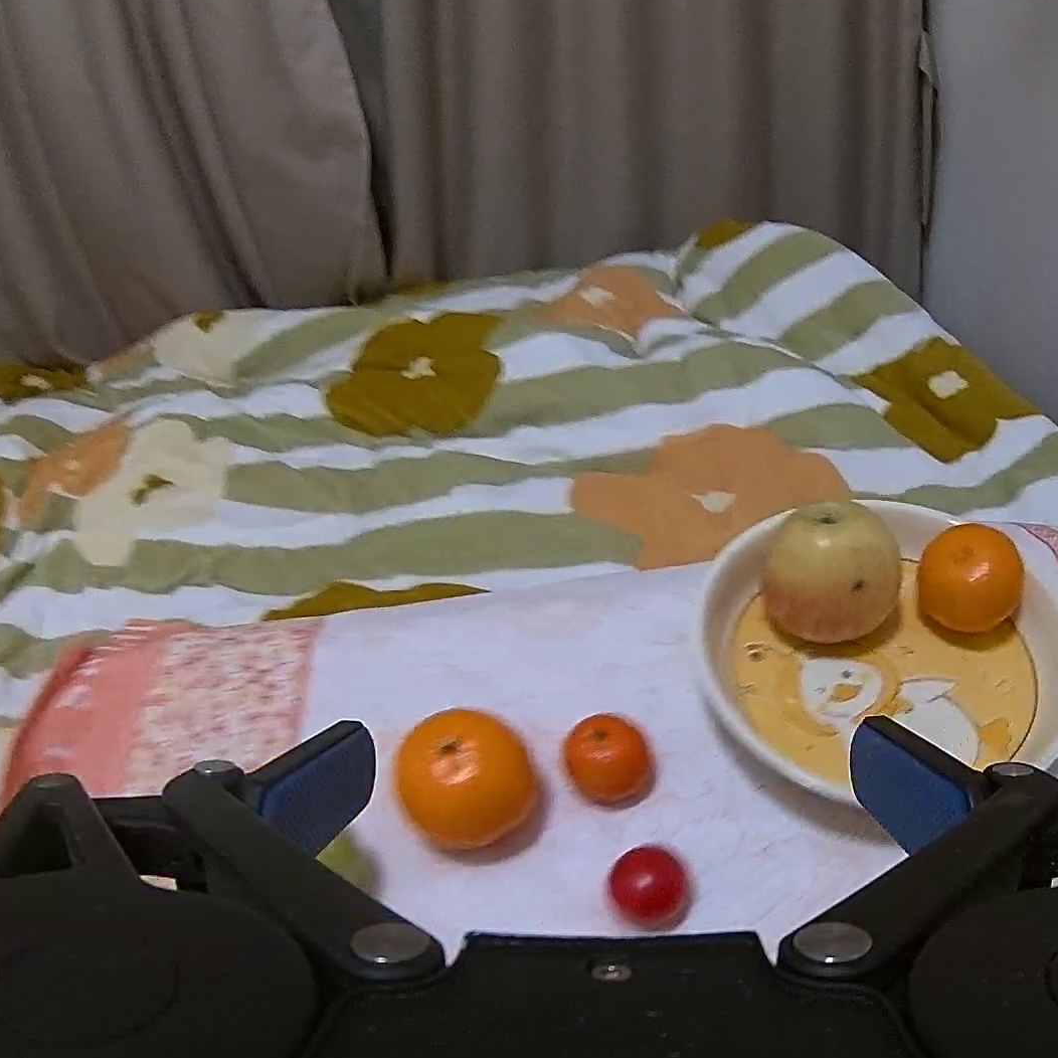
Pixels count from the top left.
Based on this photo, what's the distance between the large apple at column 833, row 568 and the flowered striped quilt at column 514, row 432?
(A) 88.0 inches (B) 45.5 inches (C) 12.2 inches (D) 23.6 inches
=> (D)
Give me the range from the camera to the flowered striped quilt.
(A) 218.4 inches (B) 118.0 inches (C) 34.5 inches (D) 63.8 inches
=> (C)
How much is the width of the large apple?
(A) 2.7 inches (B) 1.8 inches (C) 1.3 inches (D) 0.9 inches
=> (A)
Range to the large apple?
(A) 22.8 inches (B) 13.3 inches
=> (B)
